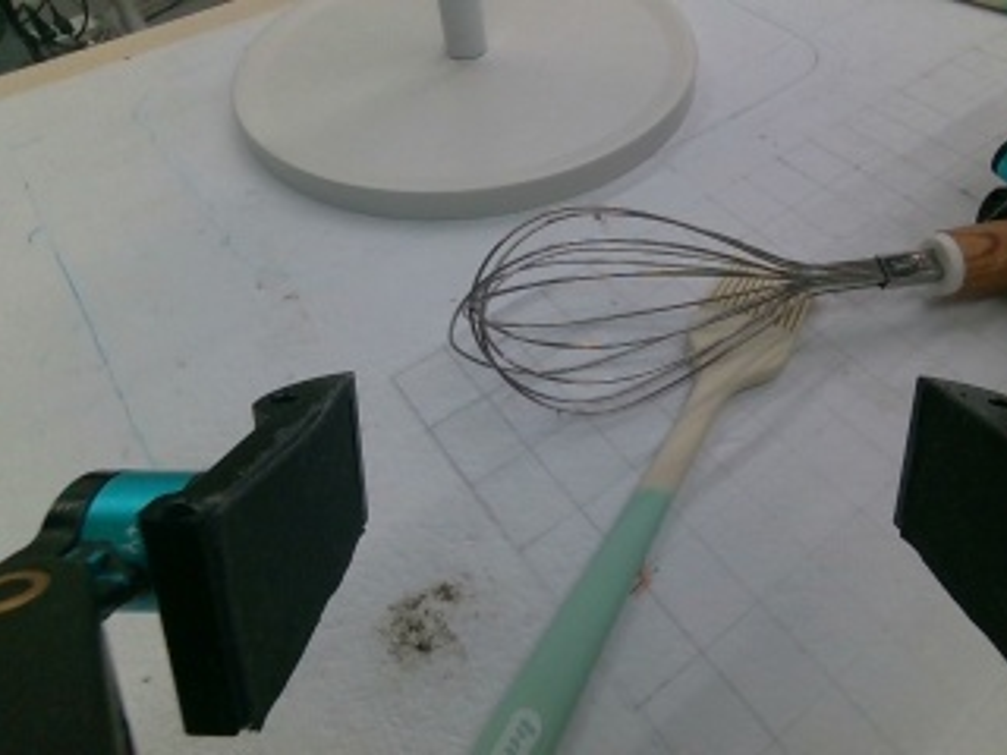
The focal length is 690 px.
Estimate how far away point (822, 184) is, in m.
0.264
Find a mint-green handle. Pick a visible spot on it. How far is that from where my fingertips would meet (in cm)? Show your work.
Where the fingertips would meet: at (621, 421), depth: about 11.4 cm
Mint-green handle: at (564, 668), depth: about 15.6 cm
Ahead = object depth - fingertip depth = 15.6 - 11.4 = 4.2 cm
Right of the fingertips: about -0.9 cm
Down from the fingertips: about 6.0 cm
Total distance = sqrt(ahead^2 + right^2 + down^2) = sqrt(4.2^2 + (-0.9)^2 + 6.0^2) = 7.4 cm
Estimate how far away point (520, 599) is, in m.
0.171
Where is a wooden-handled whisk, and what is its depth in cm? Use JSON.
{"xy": [580, 313], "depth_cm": 22.7}
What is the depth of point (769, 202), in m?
0.258
